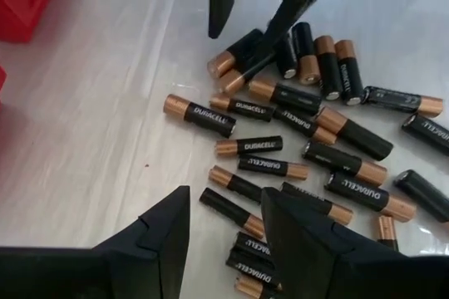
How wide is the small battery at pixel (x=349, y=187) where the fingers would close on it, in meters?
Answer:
0.013 m
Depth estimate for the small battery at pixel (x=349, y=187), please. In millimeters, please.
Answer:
Roughly 159 mm from the viewpoint.
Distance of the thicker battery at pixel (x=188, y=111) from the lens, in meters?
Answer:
It's about 0.177 m away.
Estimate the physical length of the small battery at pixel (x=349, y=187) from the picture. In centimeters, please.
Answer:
5.0 cm end to end.
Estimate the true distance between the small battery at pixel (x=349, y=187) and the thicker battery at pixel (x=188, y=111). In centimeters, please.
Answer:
That's roughly 10.9 cm.
